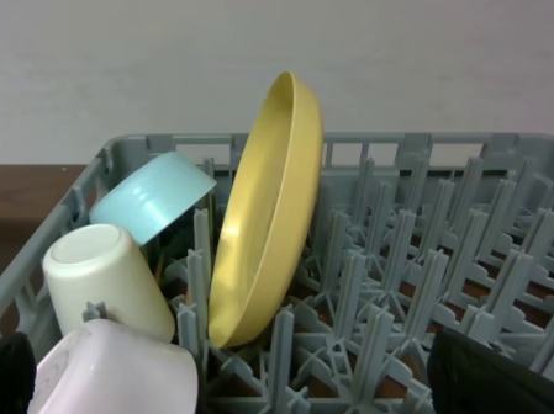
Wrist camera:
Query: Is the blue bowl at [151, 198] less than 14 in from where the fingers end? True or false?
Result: true
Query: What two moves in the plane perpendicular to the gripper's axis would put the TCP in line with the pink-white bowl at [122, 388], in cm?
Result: left by 3.9 cm, down by 5.2 cm
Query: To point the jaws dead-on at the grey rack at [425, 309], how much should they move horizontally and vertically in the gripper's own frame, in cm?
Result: right by 14.5 cm, down by 10.8 cm
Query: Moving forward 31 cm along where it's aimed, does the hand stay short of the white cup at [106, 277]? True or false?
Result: false
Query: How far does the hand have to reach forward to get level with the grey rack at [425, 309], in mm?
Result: approx. 165 mm
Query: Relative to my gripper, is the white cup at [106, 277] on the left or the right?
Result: left
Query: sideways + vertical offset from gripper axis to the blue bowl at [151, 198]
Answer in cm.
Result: left by 5.7 cm, down by 4.1 cm
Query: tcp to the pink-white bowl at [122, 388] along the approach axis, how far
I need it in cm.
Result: approx. 4.1 cm
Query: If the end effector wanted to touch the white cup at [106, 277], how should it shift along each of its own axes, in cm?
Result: left by 6.9 cm, down by 5.8 cm, forward by 12.8 cm
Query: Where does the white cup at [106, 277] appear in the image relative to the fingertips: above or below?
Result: above
